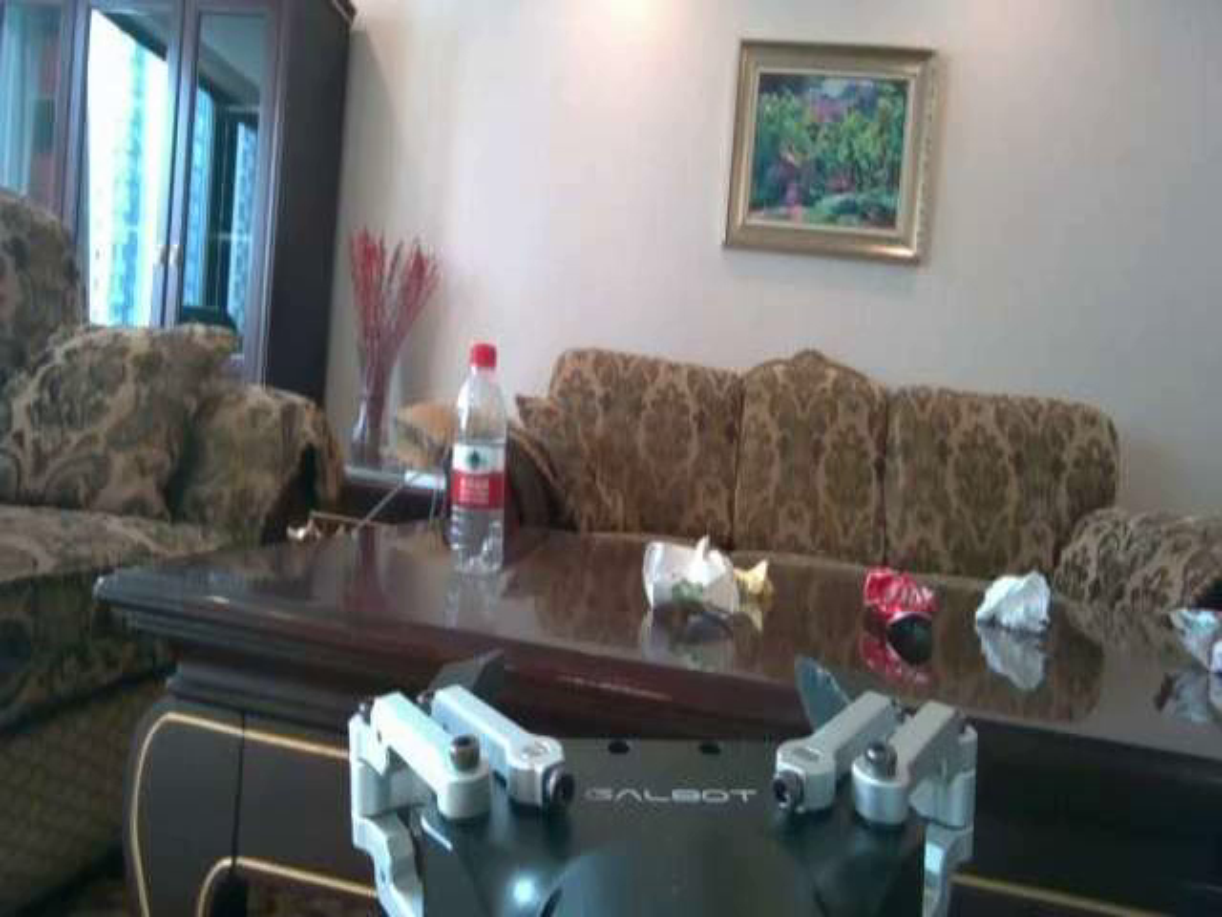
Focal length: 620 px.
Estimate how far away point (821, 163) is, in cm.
256.8
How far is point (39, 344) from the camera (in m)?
1.400
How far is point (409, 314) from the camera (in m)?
2.724
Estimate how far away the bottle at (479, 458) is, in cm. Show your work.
Real size: about 6.0 cm
Opposite edges: (453, 458), (505, 458)
Apparent size = 505 - 453 = 52 px
Depth = focal length * real size / apparent size = 620 * 6.0 / 52 = 71.5 cm
